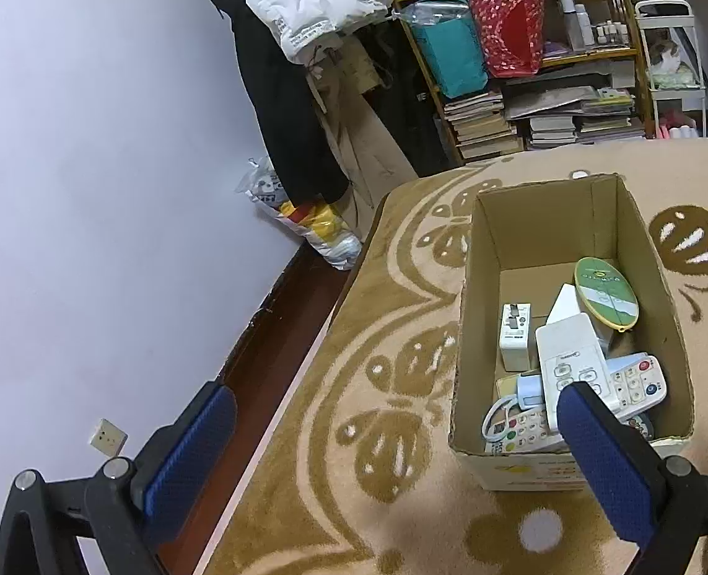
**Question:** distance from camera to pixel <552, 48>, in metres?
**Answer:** It's 0.909 m away.

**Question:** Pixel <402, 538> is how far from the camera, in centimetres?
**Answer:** 26.3 cm.

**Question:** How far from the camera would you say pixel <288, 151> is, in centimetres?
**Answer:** Around 107.7 cm.

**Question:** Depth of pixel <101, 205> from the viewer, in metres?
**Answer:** I'd say 0.858 m.

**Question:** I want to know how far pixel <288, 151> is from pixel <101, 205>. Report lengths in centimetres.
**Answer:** The distance is about 57.1 cm.

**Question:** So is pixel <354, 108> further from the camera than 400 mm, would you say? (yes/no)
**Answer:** yes

